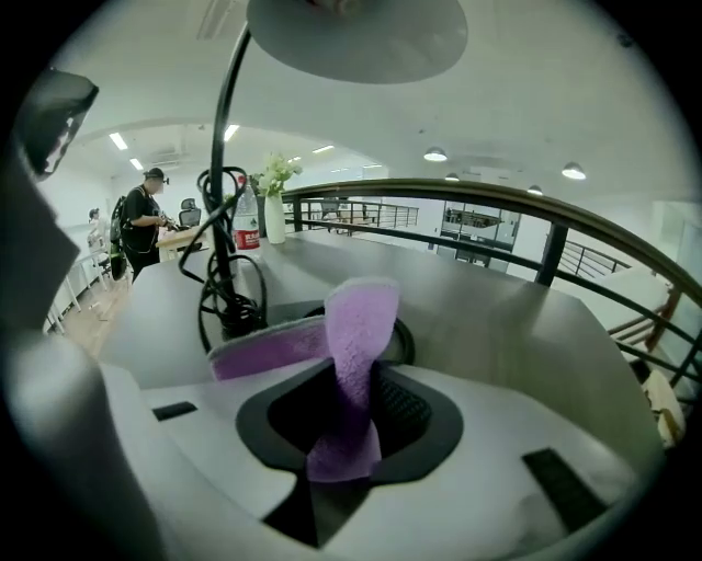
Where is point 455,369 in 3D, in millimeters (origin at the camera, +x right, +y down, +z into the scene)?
(107, 97, 144)

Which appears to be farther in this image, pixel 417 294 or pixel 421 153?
pixel 421 153

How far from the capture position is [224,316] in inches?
6.04

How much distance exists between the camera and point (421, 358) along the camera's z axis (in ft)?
0.521

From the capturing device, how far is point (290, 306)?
233 mm

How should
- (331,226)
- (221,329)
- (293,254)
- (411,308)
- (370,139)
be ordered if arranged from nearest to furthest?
1. (221,329)
2. (411,308)
3. (293,254)
4. (331,226)
5. (370,139)

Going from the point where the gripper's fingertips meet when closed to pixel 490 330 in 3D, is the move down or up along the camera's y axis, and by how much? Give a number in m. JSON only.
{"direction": "down", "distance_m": 0.025}

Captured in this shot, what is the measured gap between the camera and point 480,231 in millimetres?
5267

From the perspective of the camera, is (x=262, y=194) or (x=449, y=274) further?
(x=262, y=194)

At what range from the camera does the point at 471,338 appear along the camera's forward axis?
185mm

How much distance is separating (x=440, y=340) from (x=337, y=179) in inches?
263.87

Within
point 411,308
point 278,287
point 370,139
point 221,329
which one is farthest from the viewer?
point 370,139

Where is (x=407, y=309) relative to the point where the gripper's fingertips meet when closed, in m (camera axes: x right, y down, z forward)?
(0.090, -0.003, 0.138)

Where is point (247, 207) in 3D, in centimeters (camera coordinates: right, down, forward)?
(-26.8, -17.6, 35.9)

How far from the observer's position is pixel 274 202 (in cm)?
53.4

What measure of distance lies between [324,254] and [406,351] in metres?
0.383

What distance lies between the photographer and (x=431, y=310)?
24.3 cm

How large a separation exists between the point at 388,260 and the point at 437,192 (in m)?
0.354

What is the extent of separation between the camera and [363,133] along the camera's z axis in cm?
293.2

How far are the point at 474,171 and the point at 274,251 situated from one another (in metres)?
6.099

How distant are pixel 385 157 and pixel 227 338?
5081mm

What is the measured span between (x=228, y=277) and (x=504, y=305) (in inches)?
17.06

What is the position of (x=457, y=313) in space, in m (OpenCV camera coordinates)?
(0.166, 0.058, 0.234)

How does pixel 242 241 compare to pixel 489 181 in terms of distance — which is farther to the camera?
pixel 489 181

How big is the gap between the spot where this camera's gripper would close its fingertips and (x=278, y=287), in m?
0.227

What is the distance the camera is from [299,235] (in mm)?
770

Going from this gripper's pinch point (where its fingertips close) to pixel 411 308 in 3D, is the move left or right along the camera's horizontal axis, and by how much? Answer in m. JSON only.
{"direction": "right", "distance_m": 0.098}
